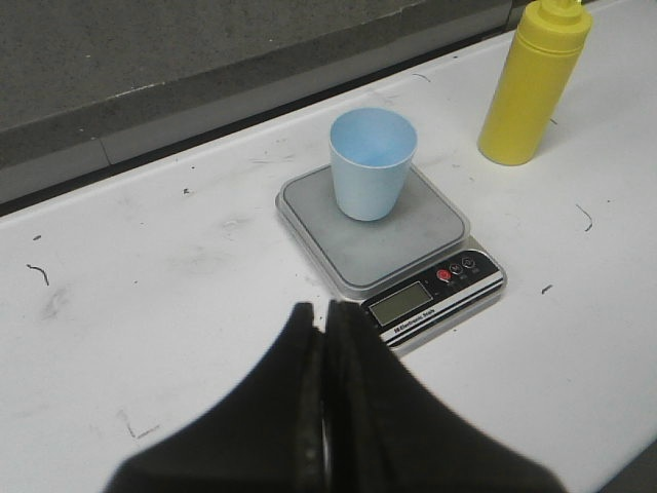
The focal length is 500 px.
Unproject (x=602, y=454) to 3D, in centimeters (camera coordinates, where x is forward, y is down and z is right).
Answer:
(37.8, 17.2, 20.3)

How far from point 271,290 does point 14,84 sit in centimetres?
31.0

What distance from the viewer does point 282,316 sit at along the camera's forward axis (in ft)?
1.463

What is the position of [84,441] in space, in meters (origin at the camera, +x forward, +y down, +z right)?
(0.377, 0.161, -0.181)

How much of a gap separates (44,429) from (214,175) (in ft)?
0.935

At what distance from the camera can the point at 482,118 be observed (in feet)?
2.061

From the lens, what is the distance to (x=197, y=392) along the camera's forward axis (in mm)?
402

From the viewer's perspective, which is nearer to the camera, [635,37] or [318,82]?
[318,82]

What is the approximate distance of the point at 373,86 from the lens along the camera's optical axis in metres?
0.666

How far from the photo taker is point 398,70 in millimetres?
698

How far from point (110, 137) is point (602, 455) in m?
0.521

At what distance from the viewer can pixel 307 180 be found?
50.1cm

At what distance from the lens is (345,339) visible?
97mm

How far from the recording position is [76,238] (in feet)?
1.629

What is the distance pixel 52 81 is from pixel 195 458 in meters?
0.522

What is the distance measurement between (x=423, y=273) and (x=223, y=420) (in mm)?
398

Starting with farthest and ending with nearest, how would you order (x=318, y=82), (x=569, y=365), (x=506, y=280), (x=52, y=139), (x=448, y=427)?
(x=318, y=82) → (x=52, y=139) → (x=506, y=280) → (x=569, y=365) → (x=448, y=427)

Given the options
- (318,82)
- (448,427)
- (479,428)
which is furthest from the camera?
(318,82)

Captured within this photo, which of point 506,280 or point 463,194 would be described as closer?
point 506,280

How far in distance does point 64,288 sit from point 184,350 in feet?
0.437

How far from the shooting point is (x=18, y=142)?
467 millimetres

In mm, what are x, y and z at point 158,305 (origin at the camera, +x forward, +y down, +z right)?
(452, 73, -153)

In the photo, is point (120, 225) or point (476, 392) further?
point (120, 225)
